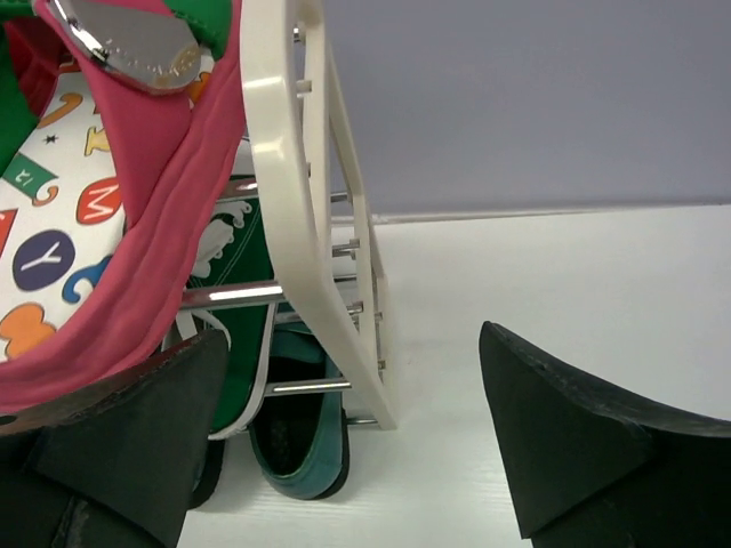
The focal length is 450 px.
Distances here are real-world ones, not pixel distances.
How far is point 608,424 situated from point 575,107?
45.0 centimetres

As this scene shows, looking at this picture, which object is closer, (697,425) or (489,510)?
(697,425)

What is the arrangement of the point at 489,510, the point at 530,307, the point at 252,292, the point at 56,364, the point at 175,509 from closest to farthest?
the point at 175,509 < the point at 56,364 < the point at 252,292 < the point at 489,510 < the point at 530,307

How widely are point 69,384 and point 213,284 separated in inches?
6.05

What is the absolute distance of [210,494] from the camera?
17.91 inches

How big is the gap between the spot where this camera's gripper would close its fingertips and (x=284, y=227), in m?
0.045

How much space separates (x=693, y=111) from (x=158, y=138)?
48.8 centimetres

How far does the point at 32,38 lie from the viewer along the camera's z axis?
0.669ft

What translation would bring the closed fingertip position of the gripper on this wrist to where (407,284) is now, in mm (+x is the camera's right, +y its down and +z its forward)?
(55, -10, 420)

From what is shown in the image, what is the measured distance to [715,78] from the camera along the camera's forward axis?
400 millimetres

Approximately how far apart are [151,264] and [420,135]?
15.14 inches

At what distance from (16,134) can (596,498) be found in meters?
0.237

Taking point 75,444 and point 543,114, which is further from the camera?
point 543,114

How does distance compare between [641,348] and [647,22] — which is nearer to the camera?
[647,22]

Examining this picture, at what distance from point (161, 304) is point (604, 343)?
481 mm

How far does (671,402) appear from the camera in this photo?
0.463 metres

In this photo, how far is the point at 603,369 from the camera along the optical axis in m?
0.488

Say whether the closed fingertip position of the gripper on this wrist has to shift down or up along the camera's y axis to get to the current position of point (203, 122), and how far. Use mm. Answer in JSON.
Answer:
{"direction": "up", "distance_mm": 85}

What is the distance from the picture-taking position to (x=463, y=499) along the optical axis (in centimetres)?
45.1

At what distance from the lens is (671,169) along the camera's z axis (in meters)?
0.504

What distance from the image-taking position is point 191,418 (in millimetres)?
117

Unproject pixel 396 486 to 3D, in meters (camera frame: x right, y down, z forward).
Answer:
(0.030, 0.217, 0.466)

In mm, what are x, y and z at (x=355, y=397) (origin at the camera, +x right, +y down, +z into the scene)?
(-13, 135, 504)

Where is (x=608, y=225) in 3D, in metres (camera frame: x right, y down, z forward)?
(0.303, -0.065, 0.565)

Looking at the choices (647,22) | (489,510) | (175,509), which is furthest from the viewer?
(489,510)

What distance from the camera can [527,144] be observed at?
490 mm

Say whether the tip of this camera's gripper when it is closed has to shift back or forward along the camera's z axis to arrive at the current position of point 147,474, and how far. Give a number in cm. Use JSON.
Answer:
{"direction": "back", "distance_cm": 5.5}
